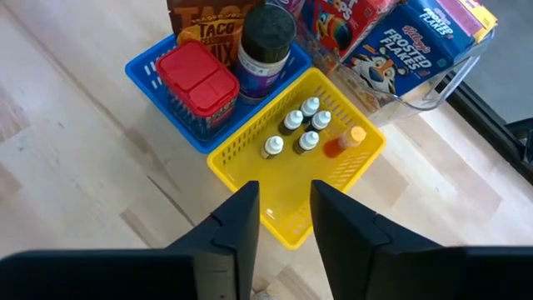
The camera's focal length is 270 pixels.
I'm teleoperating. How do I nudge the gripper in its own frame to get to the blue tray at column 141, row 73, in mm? It's 128 millimeters left, 32 millimeters up and 169 millimeters forward.
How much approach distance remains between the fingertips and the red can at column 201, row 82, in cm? About 13.7 centimeters.
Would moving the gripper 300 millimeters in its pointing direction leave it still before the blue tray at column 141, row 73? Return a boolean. false
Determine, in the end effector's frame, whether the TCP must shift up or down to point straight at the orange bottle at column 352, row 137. You'd move down.
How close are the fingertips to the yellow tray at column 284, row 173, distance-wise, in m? Estimated at 0.199 meters.
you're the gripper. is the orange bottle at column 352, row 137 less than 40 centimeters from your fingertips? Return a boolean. true
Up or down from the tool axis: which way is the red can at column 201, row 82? In the tool frame, pointing straight at the red can at column 201, row 82 requires the gripper to move up.
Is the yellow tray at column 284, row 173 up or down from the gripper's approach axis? It's down.
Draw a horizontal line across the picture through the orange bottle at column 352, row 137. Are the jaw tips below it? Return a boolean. True.
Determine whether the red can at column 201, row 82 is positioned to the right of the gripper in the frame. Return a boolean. false
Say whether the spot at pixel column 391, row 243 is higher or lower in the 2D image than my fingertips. The spot at pixel column 391, row 243 is lower in the 2D image.
